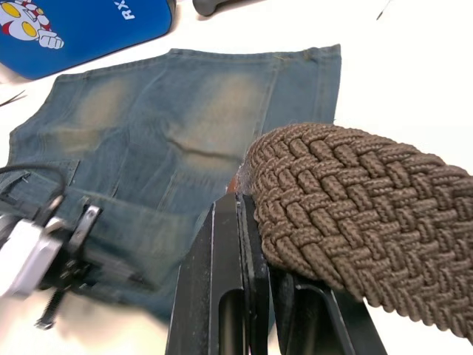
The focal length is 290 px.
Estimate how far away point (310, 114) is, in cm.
36.0
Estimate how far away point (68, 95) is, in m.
0.57
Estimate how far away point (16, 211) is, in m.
0.26
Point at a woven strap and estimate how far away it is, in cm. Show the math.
Position in the image: (363, 214)
Opposite edges: (344, 288), (397, 143)
Size in the image = √((397 − 344)² + (288 − 143)²) = 154 px
Actual size ≈ 3.3 cm
Depth = focal length × actual size ÷ size in the image = 290 × 3.3 ÷ 154 = 6.2 cm
